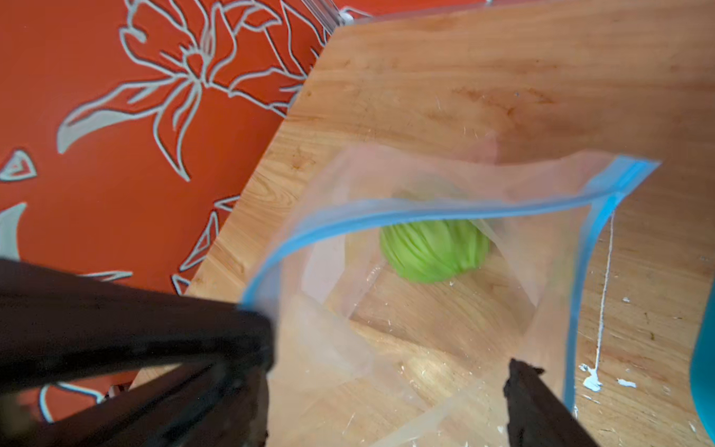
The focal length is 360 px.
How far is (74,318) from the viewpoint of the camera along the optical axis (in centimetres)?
8.7

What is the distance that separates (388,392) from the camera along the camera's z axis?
0.351m

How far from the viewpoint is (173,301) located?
102 mm

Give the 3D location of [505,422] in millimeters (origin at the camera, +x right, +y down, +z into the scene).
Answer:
(115, 141, 283)

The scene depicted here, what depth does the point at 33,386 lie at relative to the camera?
8.0 cm

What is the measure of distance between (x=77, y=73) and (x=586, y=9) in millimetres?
663

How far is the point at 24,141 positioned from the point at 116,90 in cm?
12.3

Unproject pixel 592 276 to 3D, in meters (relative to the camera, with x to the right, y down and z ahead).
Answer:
(0.188, 0.039, 0.275)

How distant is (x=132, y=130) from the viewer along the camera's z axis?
56.9cm

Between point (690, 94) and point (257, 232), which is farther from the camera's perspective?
point (257, 232)

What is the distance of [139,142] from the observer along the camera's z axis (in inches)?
22.79

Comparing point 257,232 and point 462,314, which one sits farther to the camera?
point 257,232

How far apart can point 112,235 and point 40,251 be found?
8.1cm

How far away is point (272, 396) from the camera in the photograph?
436 millimetres

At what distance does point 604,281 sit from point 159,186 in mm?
632

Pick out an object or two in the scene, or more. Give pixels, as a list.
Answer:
- green cabbage (434,250)

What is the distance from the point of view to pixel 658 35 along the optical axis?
0.983ft
